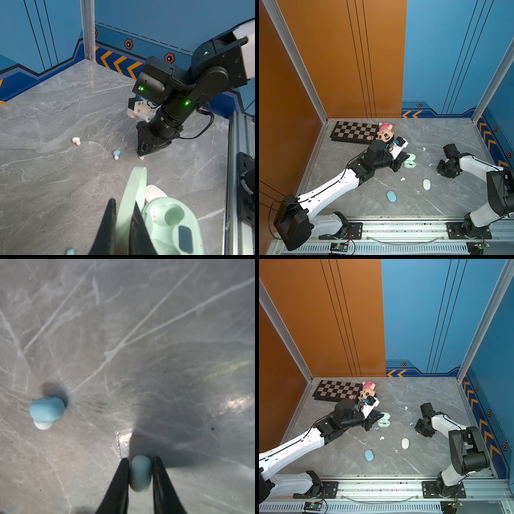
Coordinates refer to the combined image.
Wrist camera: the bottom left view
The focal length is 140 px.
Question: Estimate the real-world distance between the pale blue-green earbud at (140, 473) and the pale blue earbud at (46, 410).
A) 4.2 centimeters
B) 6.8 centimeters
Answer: B

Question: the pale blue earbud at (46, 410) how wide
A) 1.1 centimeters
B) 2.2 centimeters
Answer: B

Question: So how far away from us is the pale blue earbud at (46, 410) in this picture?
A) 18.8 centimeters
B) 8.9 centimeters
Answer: B

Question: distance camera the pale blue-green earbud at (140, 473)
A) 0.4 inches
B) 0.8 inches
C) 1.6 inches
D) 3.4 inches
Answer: D

